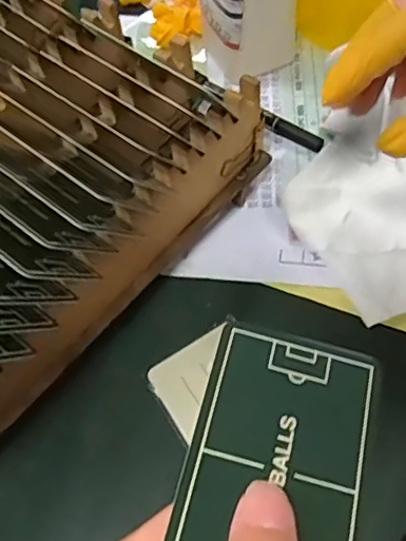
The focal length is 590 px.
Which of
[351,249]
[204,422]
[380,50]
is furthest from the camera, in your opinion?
[351,249]

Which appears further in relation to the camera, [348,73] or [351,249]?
[351,249]

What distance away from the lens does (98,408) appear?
31.0 centimetres

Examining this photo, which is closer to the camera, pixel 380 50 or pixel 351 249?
pixel 380 50

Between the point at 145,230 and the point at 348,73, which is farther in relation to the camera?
the point at 145,230

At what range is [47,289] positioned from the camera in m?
0.310

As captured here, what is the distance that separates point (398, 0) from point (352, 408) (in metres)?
0.178

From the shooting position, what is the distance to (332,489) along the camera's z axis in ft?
0.573

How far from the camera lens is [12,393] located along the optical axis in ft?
0.958

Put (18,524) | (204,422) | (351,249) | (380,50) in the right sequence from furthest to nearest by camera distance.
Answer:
(351,249) > (18,524) > (380,50) > (204,422)

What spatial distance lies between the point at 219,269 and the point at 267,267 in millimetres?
27

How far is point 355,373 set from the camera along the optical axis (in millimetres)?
193

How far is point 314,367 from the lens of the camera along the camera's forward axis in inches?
7.56

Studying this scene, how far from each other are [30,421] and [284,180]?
199mm

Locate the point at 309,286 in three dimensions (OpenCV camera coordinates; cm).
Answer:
(6.0, 0.9, 33.2)

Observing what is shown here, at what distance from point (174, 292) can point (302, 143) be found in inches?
5.19

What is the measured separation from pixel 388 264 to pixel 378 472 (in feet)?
0.370

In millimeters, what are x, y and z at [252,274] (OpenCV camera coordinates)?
(29, 2, 338)

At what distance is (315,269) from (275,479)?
6.95 inches

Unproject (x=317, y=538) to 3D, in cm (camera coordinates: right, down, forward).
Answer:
(3.2, 7.5, 16.9)

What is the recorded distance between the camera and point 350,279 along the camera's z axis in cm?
32.7

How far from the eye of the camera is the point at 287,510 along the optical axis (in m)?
0.164

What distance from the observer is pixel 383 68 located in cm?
24.5
